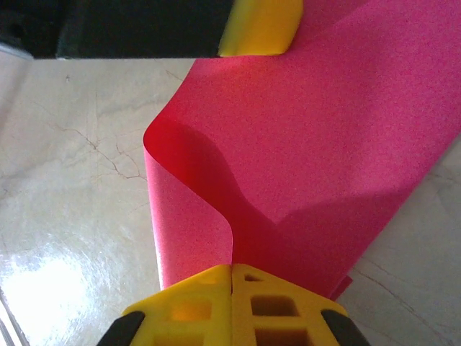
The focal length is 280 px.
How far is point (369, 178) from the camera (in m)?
0.080
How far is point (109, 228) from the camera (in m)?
0.150
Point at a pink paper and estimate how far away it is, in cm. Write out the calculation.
Pixel: (284, 158)
Endpoints: (145, 148), (445, 148)
Span in the image = 445 − 145 = 300 px
Physical span ≈ 10.9 cm
Depth = focal length × physical span / span in the image = 280 × 10.9 / 300 = 10.2 cm
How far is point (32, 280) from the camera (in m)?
0.194
